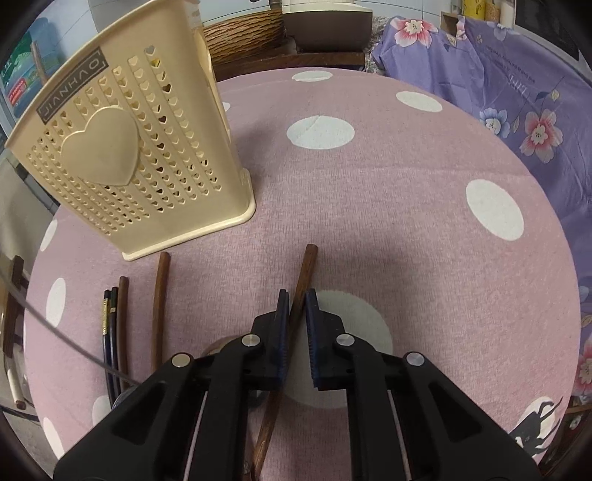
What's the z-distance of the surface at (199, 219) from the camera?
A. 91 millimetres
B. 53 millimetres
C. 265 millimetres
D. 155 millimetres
D
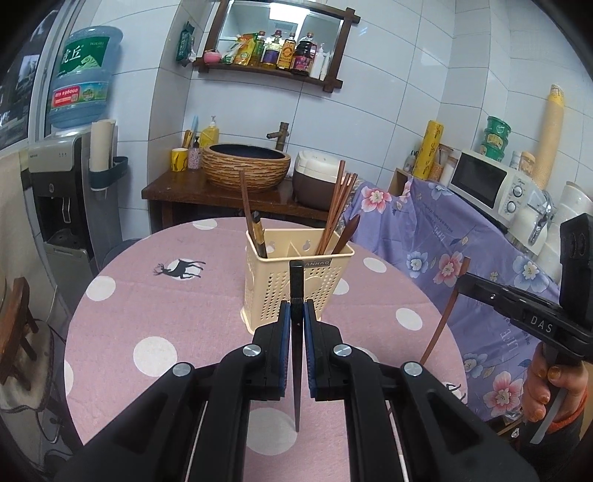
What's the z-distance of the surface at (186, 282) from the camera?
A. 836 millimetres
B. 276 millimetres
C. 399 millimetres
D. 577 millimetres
C
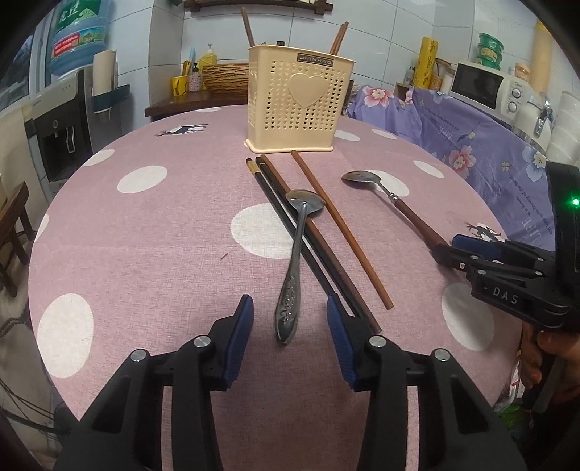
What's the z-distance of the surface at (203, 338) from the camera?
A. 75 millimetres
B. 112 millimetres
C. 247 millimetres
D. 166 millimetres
A
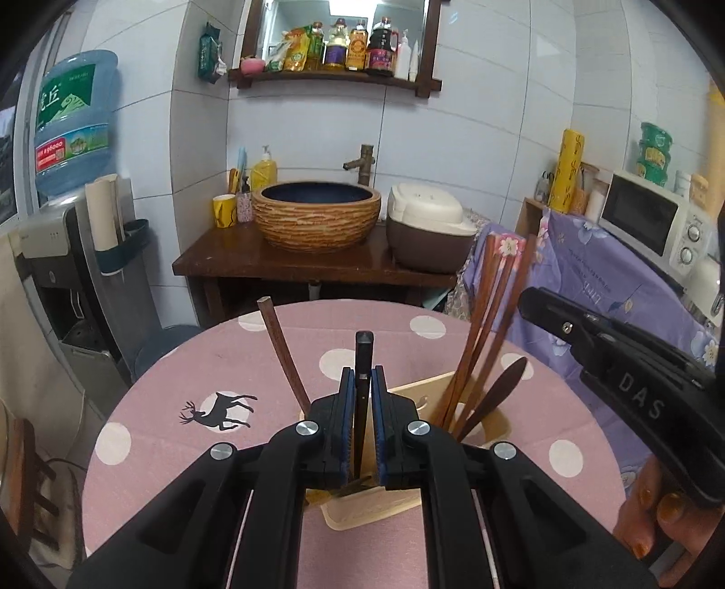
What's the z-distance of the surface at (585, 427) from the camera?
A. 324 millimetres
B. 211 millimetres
A
